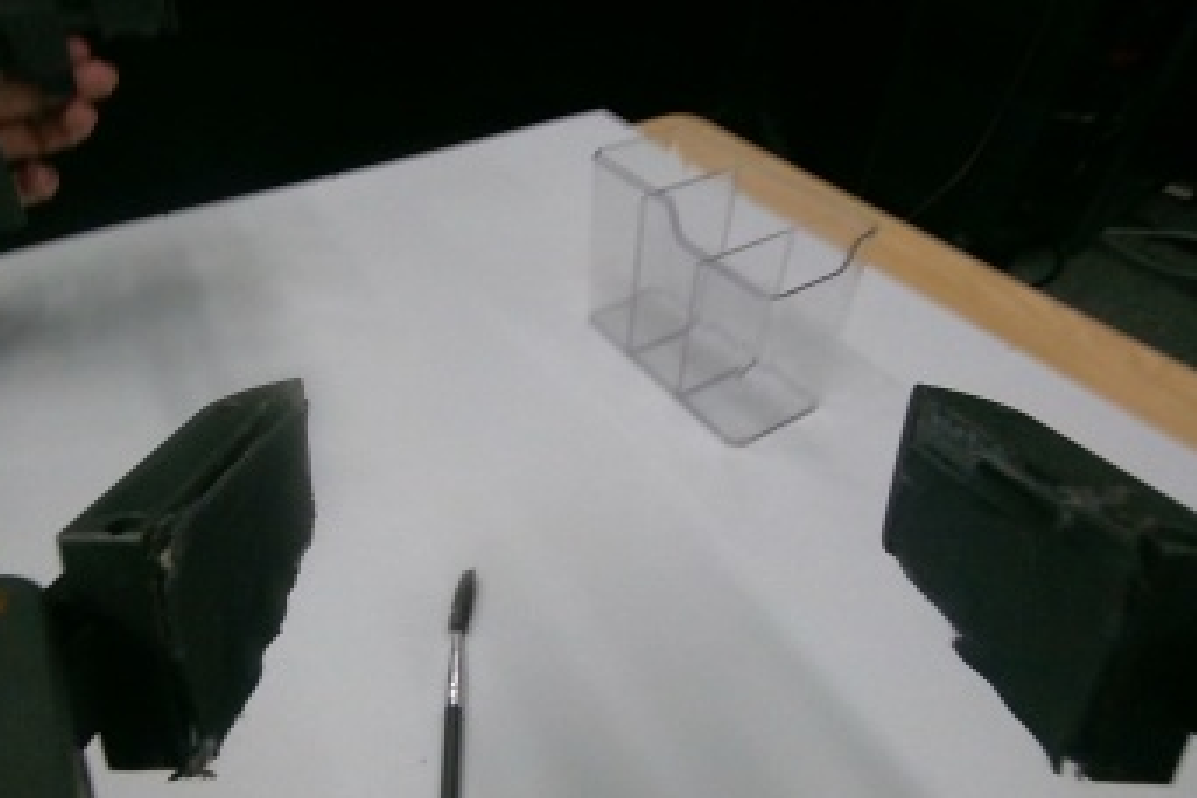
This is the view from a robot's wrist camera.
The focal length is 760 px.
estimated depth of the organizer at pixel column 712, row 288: 33.2 cm
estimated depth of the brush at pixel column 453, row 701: 26.7 cm
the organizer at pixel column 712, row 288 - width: 12.8 cm
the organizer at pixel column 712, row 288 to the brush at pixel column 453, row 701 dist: 19.8 cm
